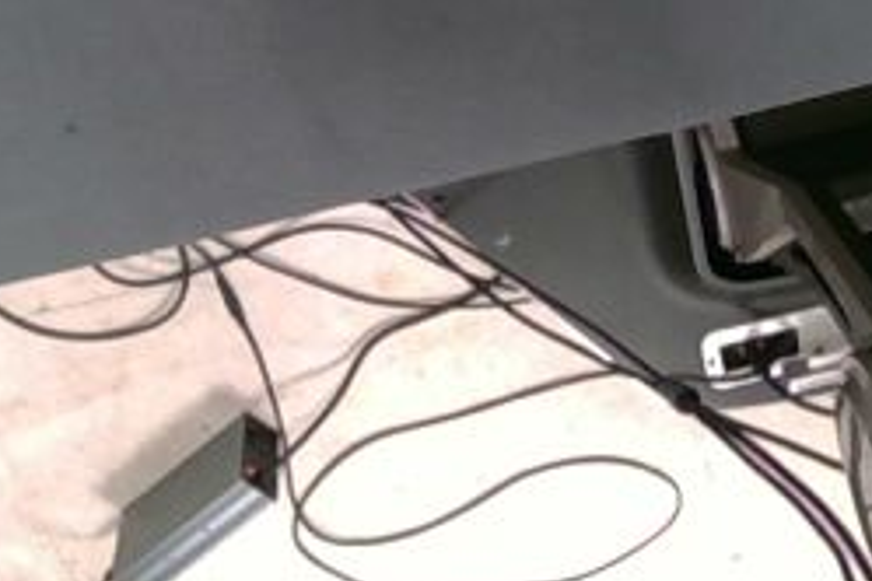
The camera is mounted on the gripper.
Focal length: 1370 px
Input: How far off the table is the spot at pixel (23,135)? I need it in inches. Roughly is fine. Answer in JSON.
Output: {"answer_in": 0}
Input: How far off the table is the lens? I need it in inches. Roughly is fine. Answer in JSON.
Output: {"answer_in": 8}
